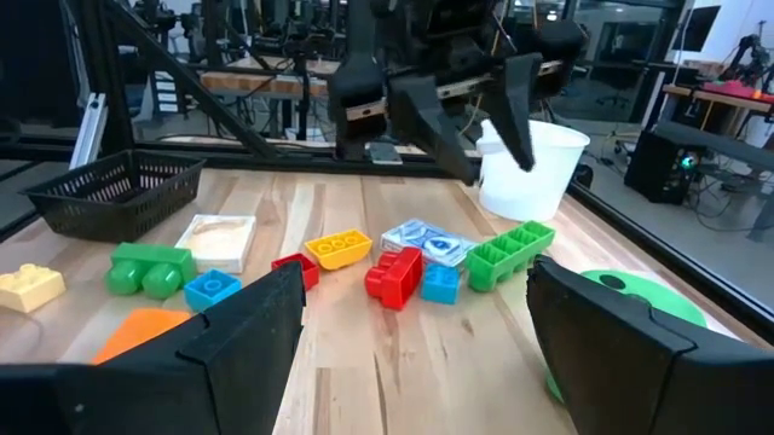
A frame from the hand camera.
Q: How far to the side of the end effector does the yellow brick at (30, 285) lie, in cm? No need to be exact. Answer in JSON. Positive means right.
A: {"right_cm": -29}
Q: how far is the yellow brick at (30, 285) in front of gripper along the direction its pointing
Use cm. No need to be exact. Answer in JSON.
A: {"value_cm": 17}
